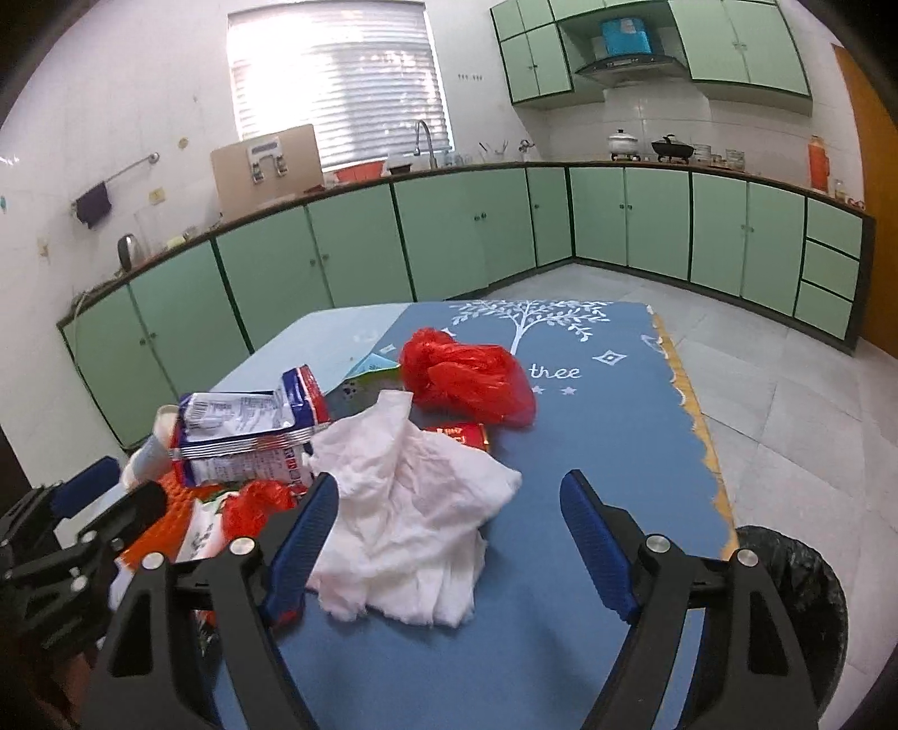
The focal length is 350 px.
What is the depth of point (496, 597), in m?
0.142
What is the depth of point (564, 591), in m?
0.138
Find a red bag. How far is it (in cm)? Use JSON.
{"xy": [481, 381], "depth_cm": 21.1}
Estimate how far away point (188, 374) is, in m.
1.247
